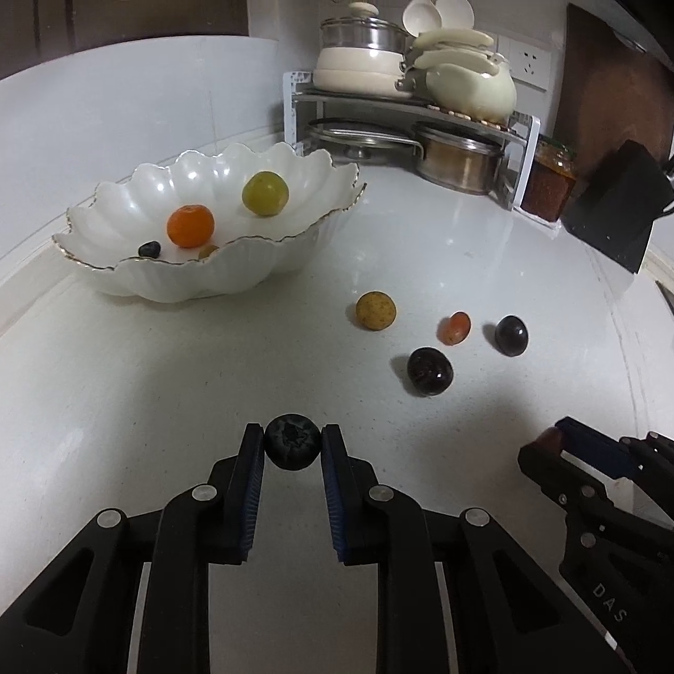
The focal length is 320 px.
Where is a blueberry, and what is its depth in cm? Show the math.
Position in the image: (292, 448)
Edges: (292, 413), (292, 471)
Span in the image = 471 − 413 = 58 px
True span ≈ 2.2 cm
Distance from the camera = focal length × true span / span in the image = 320 × 2.2 / 58 = 12.1 cm
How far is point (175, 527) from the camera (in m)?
0.06
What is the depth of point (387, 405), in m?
0.18
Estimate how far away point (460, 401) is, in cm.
17.7
